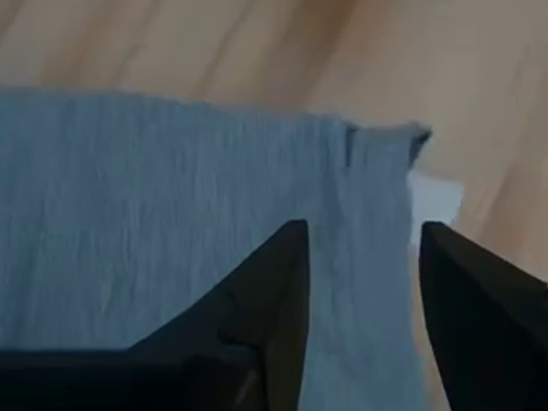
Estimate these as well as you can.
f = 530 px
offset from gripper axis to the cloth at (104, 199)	0.100 metres left, 0.031 metres down
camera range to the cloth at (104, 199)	0.208 metres
